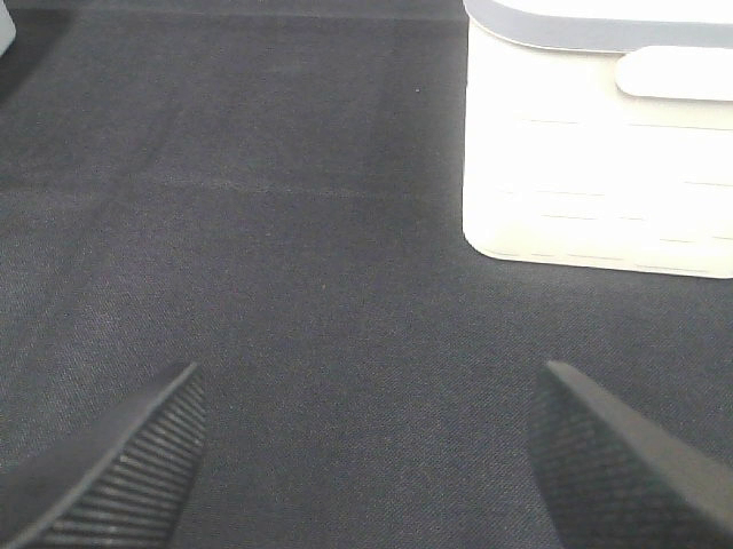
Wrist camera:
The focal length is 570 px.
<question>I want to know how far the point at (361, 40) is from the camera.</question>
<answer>62.8 centimeters, roughly.</answer>
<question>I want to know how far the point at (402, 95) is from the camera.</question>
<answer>56.7 centimeters, roughly.</answer>
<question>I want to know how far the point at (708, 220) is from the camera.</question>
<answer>37.4 centimeters, roughly.</answer>
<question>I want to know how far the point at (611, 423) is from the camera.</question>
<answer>9.0 centimeters, roughly.</answer>
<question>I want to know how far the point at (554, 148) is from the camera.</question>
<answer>34.7 centimeters, roughly.</answer>
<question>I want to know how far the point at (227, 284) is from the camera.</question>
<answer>43.0 centimeters, roughly.</answer>
